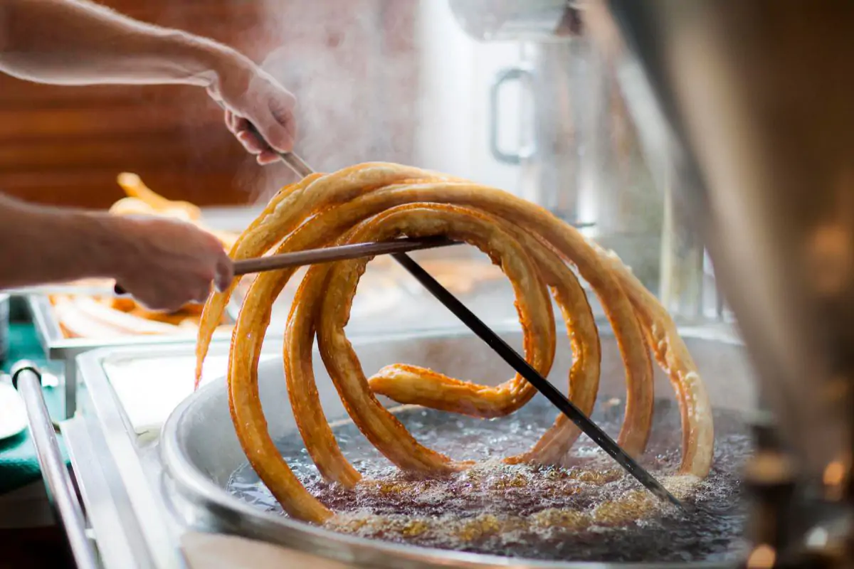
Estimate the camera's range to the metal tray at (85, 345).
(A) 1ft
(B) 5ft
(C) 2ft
B
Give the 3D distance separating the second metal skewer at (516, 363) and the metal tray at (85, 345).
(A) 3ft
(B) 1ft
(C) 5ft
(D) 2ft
D
